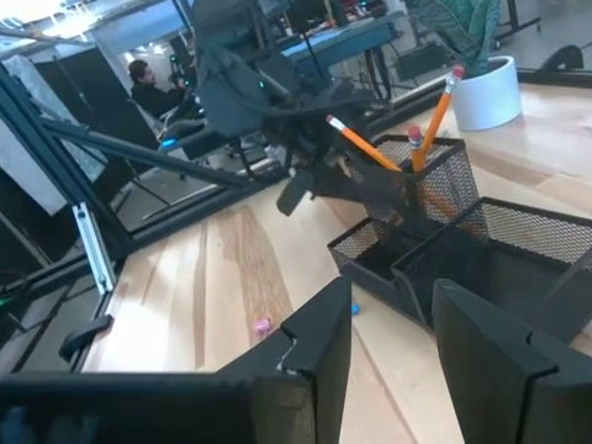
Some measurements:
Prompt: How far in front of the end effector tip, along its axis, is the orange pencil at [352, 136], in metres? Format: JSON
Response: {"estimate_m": 0.258}

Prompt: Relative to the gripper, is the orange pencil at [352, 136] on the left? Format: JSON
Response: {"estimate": true}

